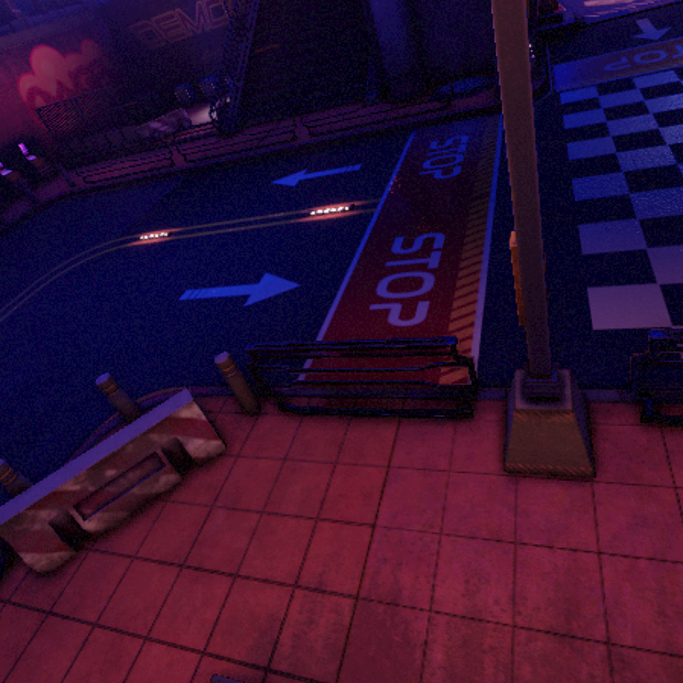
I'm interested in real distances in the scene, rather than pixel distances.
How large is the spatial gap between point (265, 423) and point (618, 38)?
17410 millimetres

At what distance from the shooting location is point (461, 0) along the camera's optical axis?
14964 millimetres

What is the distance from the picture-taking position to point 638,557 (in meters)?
4.22

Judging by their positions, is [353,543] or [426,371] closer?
[353,543]

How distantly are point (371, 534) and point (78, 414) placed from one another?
6.03m

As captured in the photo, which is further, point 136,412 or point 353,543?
point 136,412

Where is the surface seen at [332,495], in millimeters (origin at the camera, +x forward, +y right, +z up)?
(5632, -94, -1717)

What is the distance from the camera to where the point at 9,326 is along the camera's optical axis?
1236cm

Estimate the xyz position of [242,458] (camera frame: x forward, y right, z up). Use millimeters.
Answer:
(6461, -1271, -1495)

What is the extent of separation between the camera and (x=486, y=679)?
397 cm

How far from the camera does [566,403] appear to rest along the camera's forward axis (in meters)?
4.57

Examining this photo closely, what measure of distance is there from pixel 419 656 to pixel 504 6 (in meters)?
4.81

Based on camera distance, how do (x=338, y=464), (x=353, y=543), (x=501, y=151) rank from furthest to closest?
(x=501, y=151), (x=338, y=464), (x=353, y=543)

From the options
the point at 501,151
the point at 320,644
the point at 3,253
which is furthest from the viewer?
the point at 3,253

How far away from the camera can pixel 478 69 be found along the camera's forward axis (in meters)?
16.2

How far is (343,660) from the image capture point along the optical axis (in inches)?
173

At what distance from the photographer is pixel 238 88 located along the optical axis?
2052 centimetres

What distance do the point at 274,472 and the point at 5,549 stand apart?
3.68 metres

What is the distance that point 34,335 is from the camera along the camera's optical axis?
11.6 m

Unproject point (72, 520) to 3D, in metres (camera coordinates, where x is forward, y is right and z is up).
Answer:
(6.06, -3.20, -2.12)

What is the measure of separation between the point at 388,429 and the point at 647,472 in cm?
274

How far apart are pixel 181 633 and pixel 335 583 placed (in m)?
1.59
